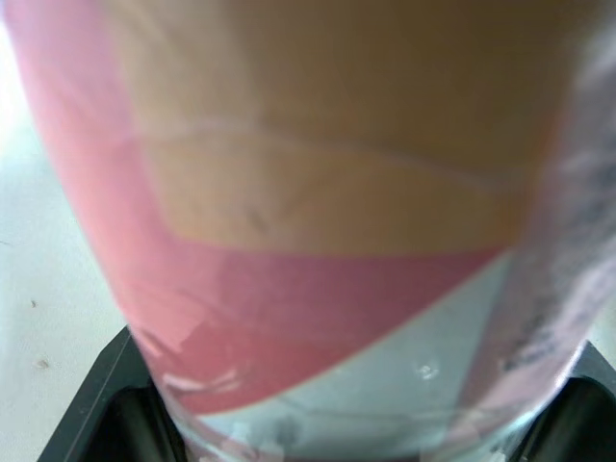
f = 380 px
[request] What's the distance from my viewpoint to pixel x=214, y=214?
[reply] Roughly 11.4cm.
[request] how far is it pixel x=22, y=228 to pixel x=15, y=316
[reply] ~2.9cm
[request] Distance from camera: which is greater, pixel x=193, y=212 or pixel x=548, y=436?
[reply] It would be pixel x=193, y=212.
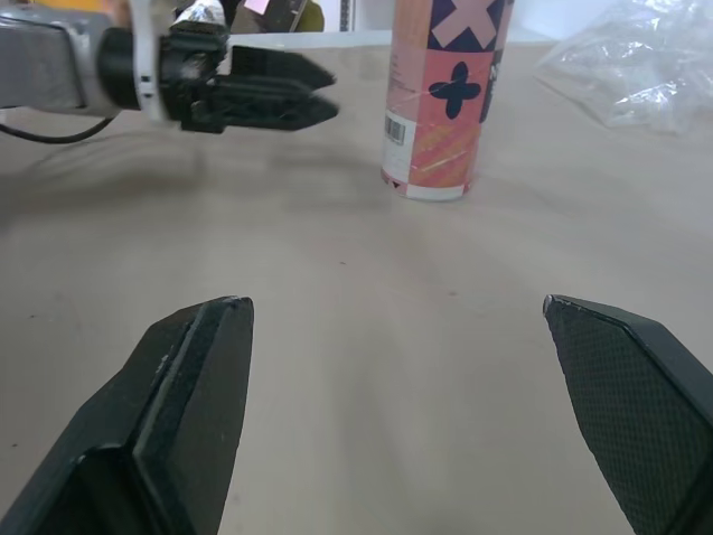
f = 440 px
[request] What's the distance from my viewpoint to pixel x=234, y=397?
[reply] Roughly 8.2cm.
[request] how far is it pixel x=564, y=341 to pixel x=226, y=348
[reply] ~6.9cm
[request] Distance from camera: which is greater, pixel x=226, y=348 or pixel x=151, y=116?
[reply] It would be pixel x=151, y=116.
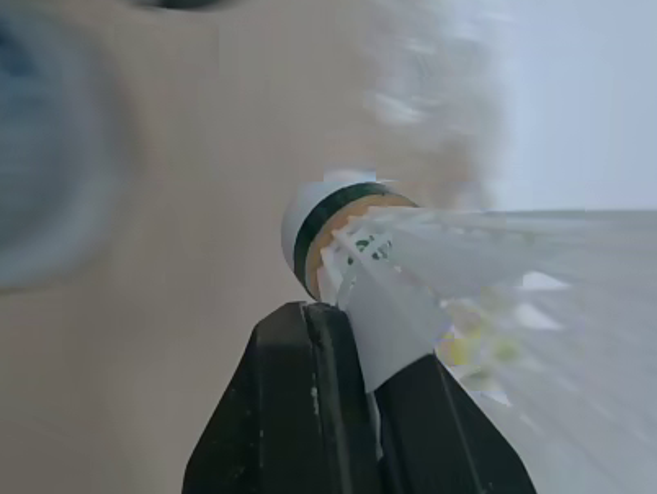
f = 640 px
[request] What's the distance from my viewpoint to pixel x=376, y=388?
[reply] Roughly 6.9cm.
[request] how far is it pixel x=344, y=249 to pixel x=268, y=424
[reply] ~4.2cm
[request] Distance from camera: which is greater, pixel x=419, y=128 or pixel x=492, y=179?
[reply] It would be pixel x=492, y=179.
